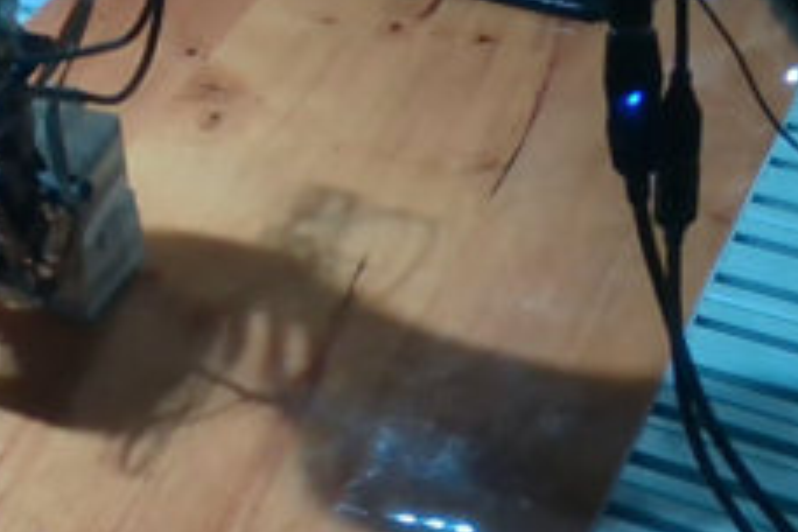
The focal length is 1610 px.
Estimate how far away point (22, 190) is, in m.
0.968
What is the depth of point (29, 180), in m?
0.963
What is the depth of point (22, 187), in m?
0.966
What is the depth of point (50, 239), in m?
0.988
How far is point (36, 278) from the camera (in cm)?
103.2
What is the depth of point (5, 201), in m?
0.980
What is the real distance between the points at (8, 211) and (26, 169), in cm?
3.5
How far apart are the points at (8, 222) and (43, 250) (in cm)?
3.2
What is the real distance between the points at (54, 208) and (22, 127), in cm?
5.1
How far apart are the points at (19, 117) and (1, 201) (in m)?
0.059
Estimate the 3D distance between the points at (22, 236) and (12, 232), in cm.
0.8
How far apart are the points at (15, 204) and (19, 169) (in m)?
0.029
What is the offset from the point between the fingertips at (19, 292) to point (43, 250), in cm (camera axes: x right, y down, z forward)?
2.5, -2.0, -5.5
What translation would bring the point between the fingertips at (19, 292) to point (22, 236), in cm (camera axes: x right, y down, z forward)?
1.4, -2.8, -6.5
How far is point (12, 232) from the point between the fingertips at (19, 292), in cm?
7.7
